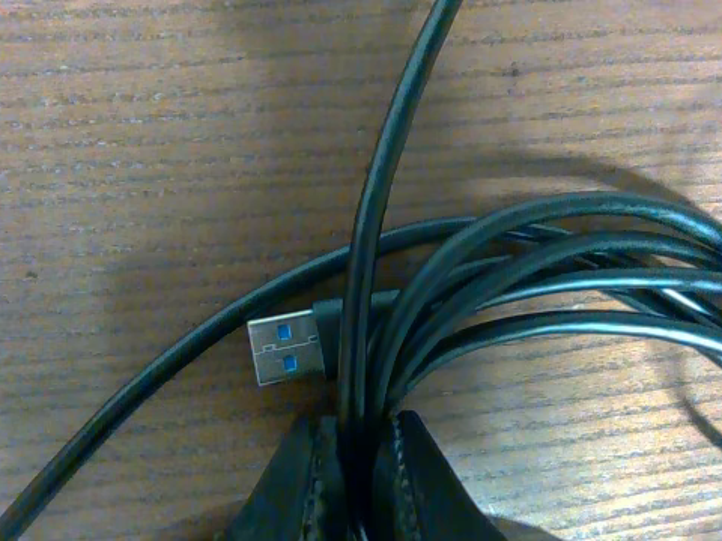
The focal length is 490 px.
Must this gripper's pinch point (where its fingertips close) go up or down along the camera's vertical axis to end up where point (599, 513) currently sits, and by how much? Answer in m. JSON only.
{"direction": "down", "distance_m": 0.020}

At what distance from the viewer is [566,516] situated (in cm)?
10.7

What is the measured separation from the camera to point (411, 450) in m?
0.072

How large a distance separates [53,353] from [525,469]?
0.099 meters

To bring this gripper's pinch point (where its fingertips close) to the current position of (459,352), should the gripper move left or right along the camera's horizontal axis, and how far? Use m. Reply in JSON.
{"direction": "right", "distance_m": 0.021}

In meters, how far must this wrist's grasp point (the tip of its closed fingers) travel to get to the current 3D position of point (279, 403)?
0.017

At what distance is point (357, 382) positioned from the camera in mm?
87

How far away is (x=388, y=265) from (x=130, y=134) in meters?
0.057

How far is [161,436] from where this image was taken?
9.5cm

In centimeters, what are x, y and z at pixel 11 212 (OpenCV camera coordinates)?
(-6.6, -1.1, 9.1)

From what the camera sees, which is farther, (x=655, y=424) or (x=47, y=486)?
(x=655, y=424)

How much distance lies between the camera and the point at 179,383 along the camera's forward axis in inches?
3.75

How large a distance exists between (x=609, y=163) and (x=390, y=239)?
0.053 m

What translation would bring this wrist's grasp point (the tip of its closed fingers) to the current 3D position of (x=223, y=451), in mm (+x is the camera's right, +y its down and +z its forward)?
(-26, 2, 1)

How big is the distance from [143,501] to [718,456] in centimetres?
12.6

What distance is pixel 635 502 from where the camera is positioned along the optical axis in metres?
0.109

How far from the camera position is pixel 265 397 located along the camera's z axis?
9.8 cm

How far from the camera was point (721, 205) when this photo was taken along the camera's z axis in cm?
11.2

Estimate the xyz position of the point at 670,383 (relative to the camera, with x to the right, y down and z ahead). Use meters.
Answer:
(0.070, 0.026, 0.110)

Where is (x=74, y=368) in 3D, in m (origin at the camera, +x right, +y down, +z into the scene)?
(-0.055, 0.019, 0.093)

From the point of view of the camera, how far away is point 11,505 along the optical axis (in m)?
0.090

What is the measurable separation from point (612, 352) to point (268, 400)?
7.6 cm
